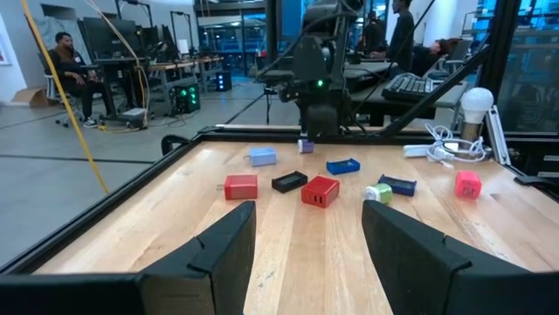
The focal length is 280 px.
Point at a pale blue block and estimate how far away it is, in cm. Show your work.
Position in the image: (263, 154)
Edge pixels: (250, 157), (275, 156)
Size in the image = √((275 - 250)² + (157 - 156)²) = 25 px
Physical size ≈ 5.6 cm
Distance = focal length · physical size / size in the image = 280 · 5.6 / 25 = 62.7 cm
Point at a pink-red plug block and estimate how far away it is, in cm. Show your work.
Position in the image: (468, 182)
Edge pixels: (466, 197), (470, 172)
Size in the image = √((470 - 466)² + (197 - 172)²) = 25 px
Physical size ≈ 4.4 cm
Distance = focal length · physical size / size in the image = 280 · 4.4 / 25 = 49.3 cm
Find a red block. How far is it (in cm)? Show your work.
Position in the image: (320, 191)
Edge pixels: (304, 187), (337, 195)
Size in the image = √((337 - 304)² + (195 - 187)²) = 34 px
Physical size ≈ 5.9 cm
Distance = focal length · physical size / size in the image = 280 · 5.9 / 34 = 48.6 cm
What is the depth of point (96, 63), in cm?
378.9
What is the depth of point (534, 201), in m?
0.461
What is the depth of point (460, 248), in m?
0.067
